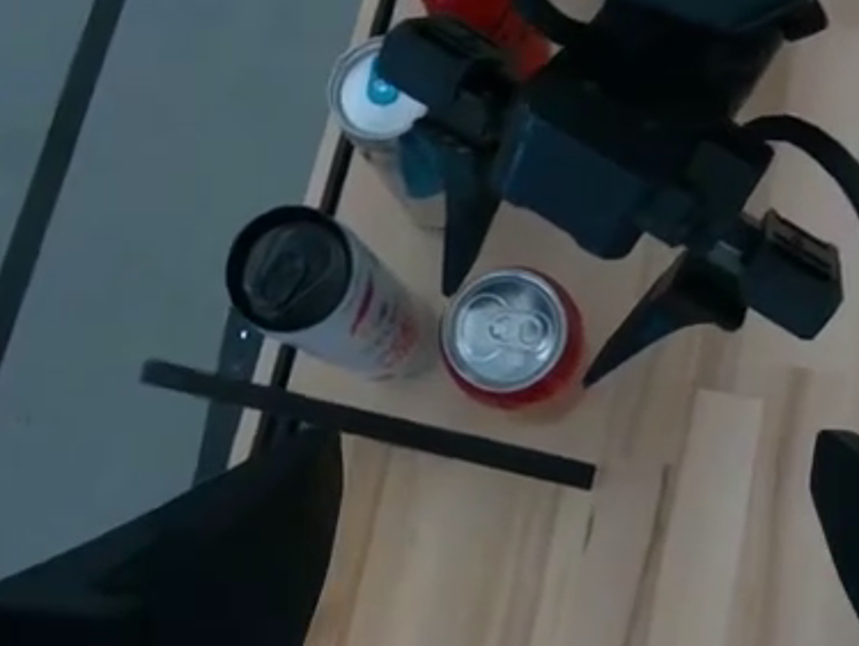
Working rightmost-first in the camera view, which should be grasped before the other, the blue-topped can @ (375, 111) or the red-and-white can @ (513, 336)?
[A] the red-and-white can
[B] the blue-topped can
-> A
In the image, which direction should the white can @ (313, 288) be nudged to increase its distance from the red-and-white can @ (513, 336), left or right?
[A] left
[B] right
-> A
Using the usual image convention with the origin at the top-left corner, which has a smaller row index: the white can @ (313, 288) or the blue-topped can @ (375, 111)?
[A] the blue-topped can
[B] the white can
-> A
